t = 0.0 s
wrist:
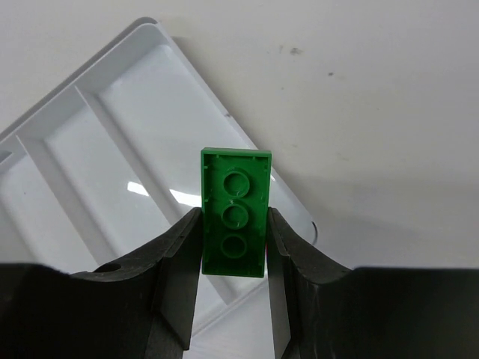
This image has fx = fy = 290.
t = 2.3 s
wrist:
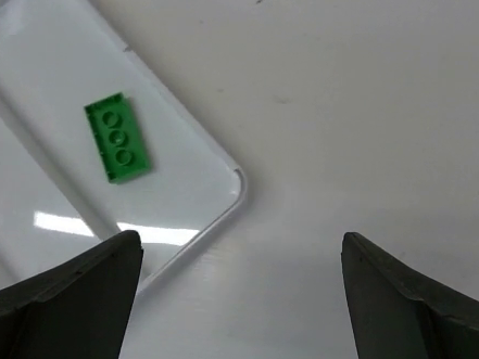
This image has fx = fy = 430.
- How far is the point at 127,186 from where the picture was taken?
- 32.9 cm
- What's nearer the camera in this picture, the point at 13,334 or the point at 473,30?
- the point at 13,334
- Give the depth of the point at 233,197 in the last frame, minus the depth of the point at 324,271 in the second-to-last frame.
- 25.0 cm
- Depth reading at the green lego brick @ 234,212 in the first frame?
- 14.0 cm
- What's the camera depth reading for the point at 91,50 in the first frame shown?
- 33.2 cm
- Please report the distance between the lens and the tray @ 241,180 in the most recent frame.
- 31.9 cm
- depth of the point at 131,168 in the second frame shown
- 32.5 cm
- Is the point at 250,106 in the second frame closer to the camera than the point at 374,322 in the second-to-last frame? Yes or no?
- no
